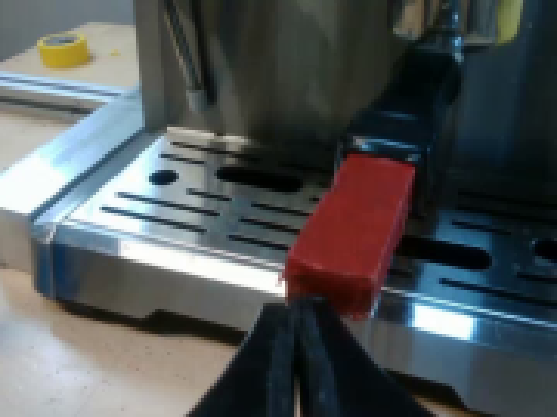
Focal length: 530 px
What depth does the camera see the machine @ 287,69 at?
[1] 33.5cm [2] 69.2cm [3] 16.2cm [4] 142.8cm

1

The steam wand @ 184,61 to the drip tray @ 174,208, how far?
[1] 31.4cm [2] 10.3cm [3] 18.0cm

2

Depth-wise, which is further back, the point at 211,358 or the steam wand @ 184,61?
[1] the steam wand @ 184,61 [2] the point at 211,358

1

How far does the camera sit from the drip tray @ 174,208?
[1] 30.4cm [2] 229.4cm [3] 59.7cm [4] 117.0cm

1

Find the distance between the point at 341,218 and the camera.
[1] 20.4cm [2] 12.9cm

2

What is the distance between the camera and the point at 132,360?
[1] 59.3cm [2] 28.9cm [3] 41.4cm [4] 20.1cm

2

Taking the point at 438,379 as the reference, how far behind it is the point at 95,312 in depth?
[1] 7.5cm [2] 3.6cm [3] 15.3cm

1

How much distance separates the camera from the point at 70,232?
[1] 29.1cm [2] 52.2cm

1

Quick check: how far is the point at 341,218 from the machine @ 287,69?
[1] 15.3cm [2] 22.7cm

2

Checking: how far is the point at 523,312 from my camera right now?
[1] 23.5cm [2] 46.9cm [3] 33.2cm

1

